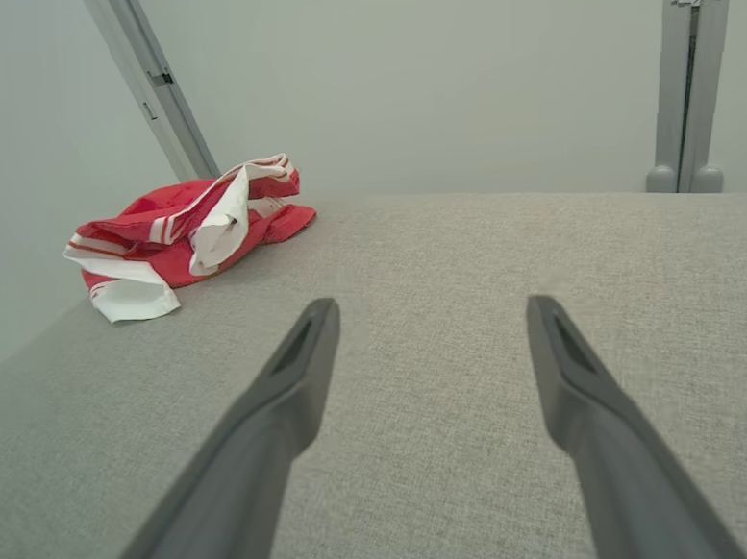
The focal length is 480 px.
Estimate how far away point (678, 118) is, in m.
0.695
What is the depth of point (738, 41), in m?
0.608
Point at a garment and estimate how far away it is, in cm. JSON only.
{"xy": [161, 239], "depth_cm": 46.1}
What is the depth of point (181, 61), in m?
0.999
